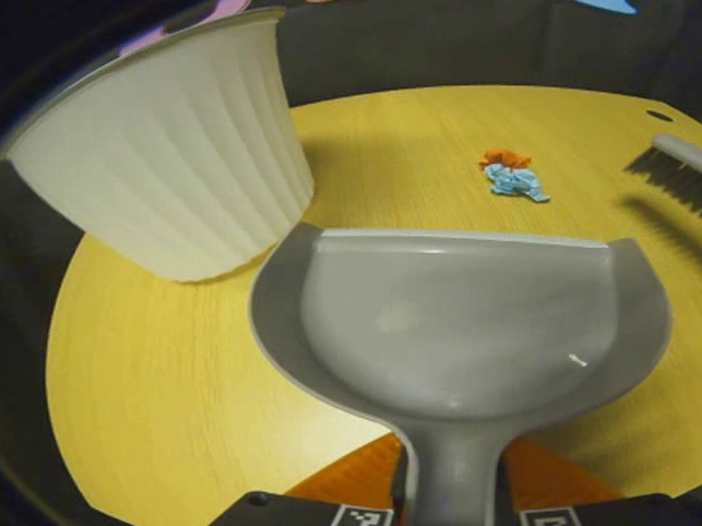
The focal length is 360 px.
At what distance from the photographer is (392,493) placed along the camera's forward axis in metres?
0.080

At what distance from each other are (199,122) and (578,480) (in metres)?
0.251

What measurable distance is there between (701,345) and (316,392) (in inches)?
10.15

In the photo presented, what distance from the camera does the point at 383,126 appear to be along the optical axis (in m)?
0.413

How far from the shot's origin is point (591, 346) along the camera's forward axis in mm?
136

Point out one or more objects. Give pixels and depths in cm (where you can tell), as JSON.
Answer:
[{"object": "grey dustpan", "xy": [460, 314], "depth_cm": 17.1}, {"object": "white ribbed garbage bin", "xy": [170, 152]}]

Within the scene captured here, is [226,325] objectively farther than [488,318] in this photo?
Yes

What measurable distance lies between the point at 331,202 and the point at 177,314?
7.15 inches

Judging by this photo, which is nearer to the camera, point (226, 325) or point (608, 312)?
point (608, 312)

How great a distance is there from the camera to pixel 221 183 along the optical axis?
8.70 inches

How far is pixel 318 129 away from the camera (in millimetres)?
449

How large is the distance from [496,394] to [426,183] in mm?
231

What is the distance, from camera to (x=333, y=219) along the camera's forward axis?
1.001 ft

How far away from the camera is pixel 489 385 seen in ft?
0.468

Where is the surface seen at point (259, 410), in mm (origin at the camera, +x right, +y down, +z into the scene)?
(-67, 105, 206)

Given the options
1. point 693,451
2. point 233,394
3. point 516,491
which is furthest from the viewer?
point 233,394

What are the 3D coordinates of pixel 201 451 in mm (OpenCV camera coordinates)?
(-119, 138, 195)

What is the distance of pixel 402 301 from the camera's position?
0.185 m
